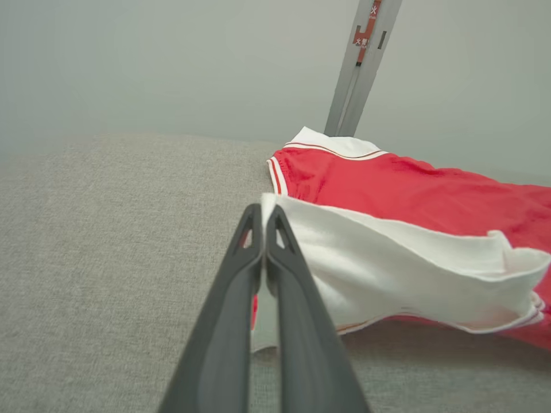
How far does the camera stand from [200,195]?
0.290 meters

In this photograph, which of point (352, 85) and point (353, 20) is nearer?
point (353, 20)

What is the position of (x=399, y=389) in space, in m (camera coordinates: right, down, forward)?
(0.078, 0.116, 0.183)

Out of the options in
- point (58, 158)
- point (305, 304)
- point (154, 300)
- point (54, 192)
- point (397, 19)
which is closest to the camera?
point (305, 304)

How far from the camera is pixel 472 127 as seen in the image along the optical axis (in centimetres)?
71.6

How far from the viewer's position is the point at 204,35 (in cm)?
56.6

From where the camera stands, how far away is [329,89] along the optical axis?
2.139ft

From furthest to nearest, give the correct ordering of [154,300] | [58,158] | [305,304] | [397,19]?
1. [397,19]
2. [58,158]
3. [154,300]
4. [305,304]

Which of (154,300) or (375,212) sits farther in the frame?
(375,212)

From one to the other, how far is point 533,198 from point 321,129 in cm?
45.3

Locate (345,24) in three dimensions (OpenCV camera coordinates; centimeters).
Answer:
(14.6, -37.6, 56.7)

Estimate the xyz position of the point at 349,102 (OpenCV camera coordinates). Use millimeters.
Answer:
(177, -249, 673)

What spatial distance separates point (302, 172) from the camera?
1.043 ft

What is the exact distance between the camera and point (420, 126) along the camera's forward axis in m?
0.710

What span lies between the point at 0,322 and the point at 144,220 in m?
0.124

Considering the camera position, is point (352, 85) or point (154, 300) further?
point (352, 85)

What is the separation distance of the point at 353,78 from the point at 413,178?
37.2 cm

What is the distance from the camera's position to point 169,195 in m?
0.284

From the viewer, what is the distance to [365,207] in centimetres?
30.2

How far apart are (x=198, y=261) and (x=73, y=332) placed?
0.097m

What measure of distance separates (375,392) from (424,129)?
69.3 cm

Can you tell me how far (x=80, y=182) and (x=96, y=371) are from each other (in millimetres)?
205

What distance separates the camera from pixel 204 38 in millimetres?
569
